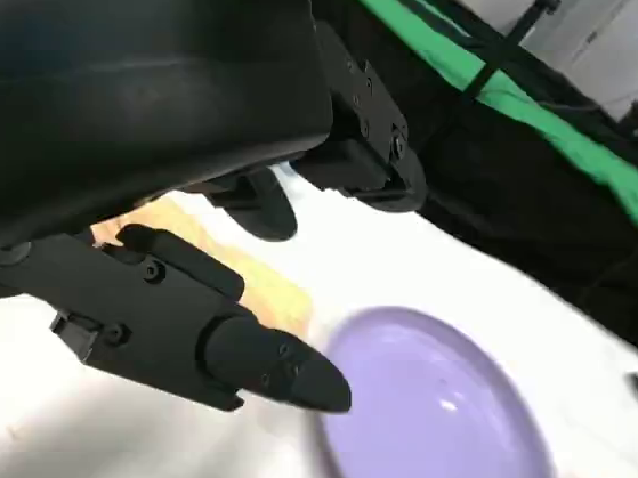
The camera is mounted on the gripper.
What distance is the spot at pixel (467, 100) from the camera at in mm? Number only. 790
Give me the range from the camera to the plate @ (436, 435). (in mm) Number only. 319
The spot at pixel (378, 361) vs the spot at pixel (10, 403), which is nearer the lens? spot at pixel (10, 403)
Find the depth of the spot at pixel (509, 179). (in mm) Number only. 821
Assess if the spot at pixel (347, 270) is at a larger distance from the camera than the spot at pixel (606, 124). no
Does the spot at pixel (614, 158) sit beyond the 1500 mm mark from the camera? no
